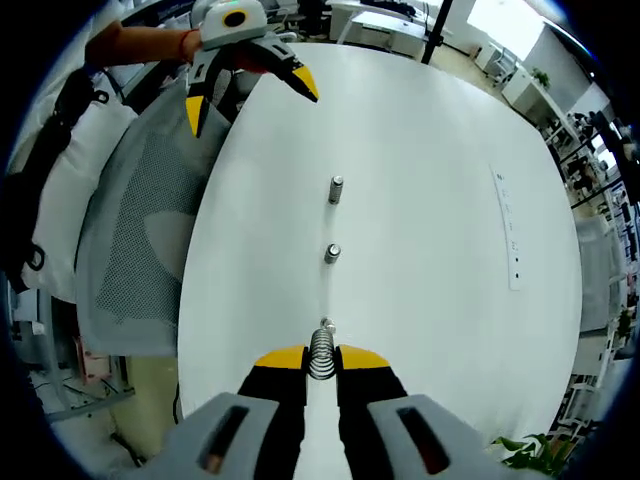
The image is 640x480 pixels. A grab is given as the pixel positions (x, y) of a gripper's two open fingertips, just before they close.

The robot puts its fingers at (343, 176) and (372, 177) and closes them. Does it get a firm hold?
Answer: No

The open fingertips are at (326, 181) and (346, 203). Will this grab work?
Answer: Yes

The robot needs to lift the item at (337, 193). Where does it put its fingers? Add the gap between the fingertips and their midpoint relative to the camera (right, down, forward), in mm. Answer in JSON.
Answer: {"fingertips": [[316, 192], [352, 193]], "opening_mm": 49, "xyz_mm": [15, -74, 275]}

